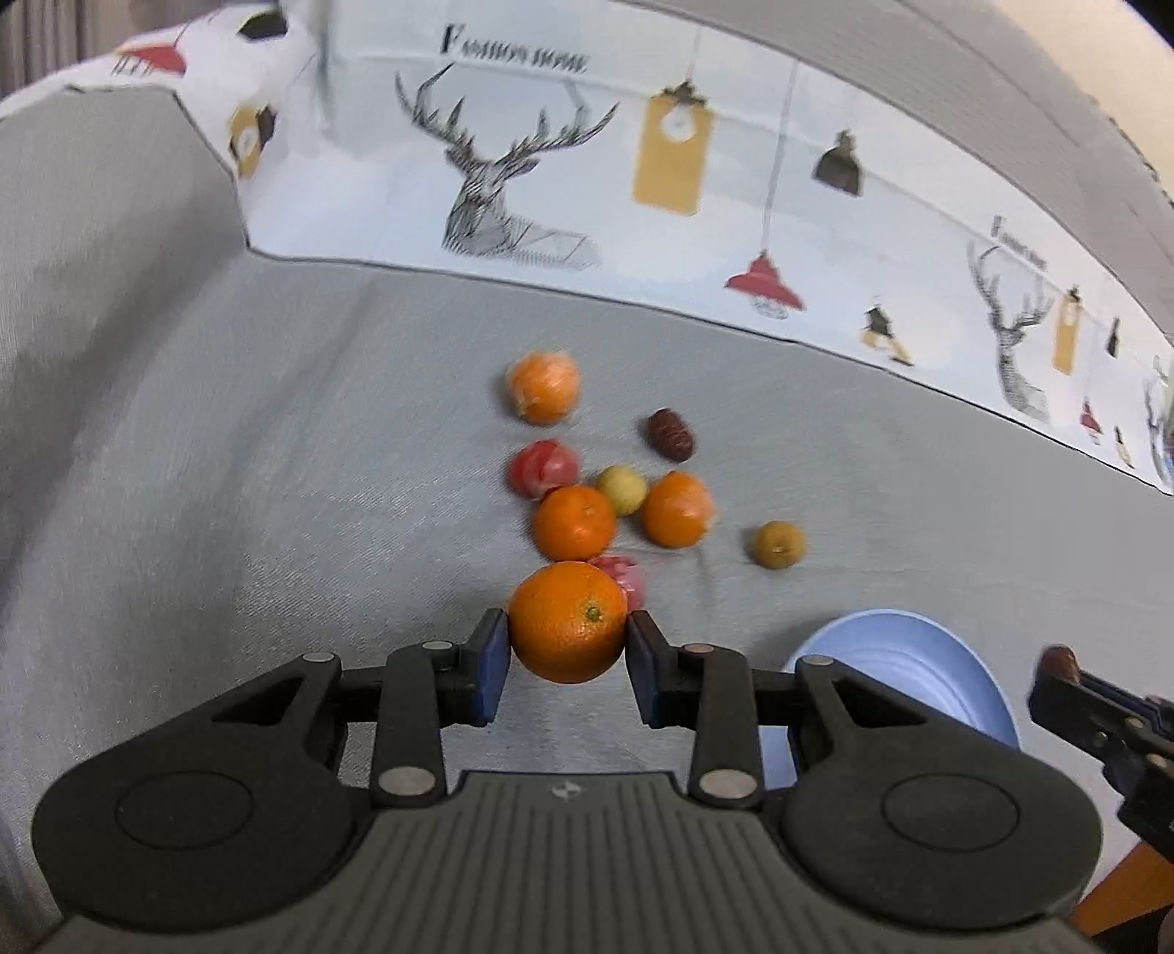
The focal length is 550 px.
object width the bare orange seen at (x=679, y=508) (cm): 3
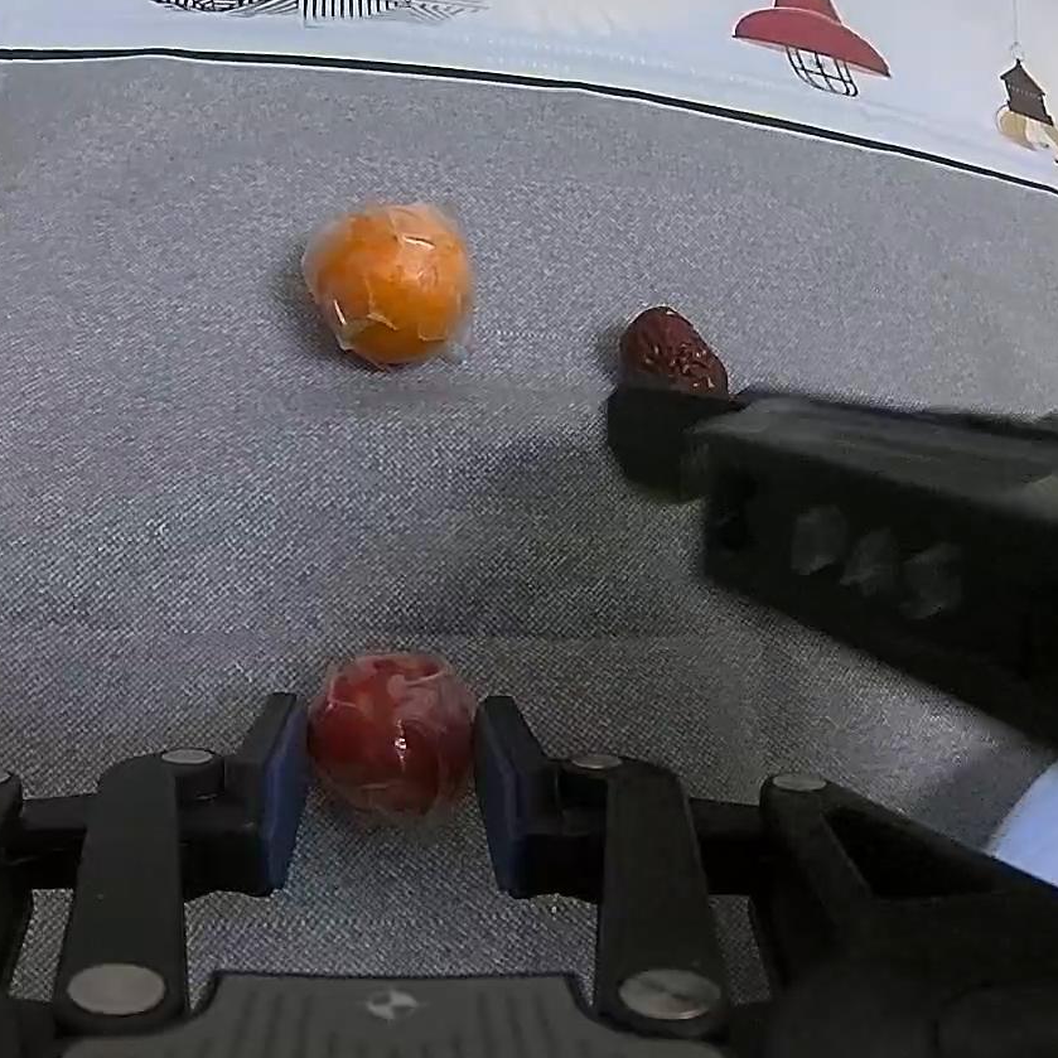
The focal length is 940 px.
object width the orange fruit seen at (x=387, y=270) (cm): 4
